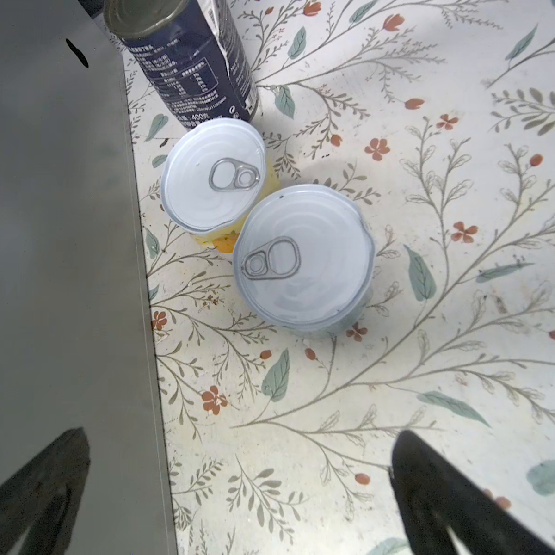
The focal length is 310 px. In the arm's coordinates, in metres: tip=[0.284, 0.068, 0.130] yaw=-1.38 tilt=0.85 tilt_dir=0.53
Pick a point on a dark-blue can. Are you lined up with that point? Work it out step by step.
Dark-blue can: at (180, 37)
Where the gripper would land if it went straight down: (303, 412)
Offset right in the image ≈ -0.043 m
Offset up in the image ≈ 0.206 m
Image right, in the arm's axes = (cos(yaw), sin(yaw)) = (cos(-1.38), sin(-1.38)) = (0.190, -0.982)
Image up, in the arm's axes = (-sin(yaw), cos(yaw)) = (0.982, 0.190)
Move = offset right × image right + offset up × image up = -0.043 × (0.190, -0.982) + 0.206 × (0.982, 0.190) = (0.194, 0.081) m
Target = tip + move = (0.284, 0.068) + (0.194, 0.081) = (0.478, 0.149) m
Length of the move = √(0.194² + 0.081²) = 0.210 m
Lined up (within 0.02 m)? 0.210 ≥ 0.02, so no
